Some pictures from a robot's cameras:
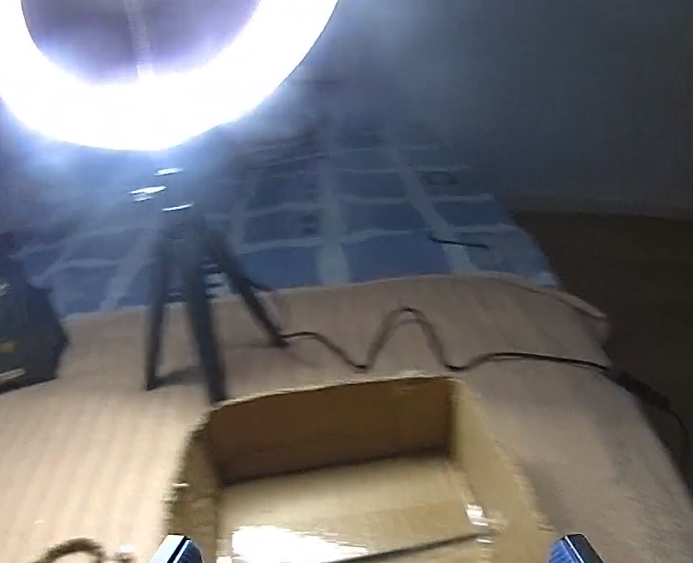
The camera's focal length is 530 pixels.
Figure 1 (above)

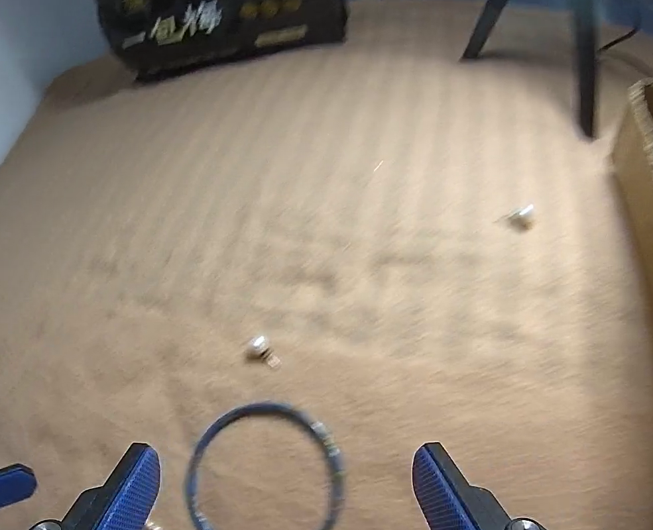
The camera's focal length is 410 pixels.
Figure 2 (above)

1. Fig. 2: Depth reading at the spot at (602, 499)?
11.2 cm.
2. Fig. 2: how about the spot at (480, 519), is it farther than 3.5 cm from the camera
Yep.
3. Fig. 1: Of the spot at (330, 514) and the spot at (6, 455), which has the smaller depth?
The spot at (330, 514).
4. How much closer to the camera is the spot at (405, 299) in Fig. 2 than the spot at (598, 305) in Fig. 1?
92.4 cm.
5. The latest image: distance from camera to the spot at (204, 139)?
28.9 cm.
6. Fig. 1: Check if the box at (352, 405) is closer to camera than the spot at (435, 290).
Yep.
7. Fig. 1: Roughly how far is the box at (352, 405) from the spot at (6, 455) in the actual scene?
30.2 cm.
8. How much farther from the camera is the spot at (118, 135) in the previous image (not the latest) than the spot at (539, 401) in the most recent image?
16.8 cm.
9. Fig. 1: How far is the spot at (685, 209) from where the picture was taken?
155.1 cm.
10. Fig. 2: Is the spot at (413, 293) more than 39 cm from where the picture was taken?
Nope.
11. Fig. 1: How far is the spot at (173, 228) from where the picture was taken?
34.1 cm.
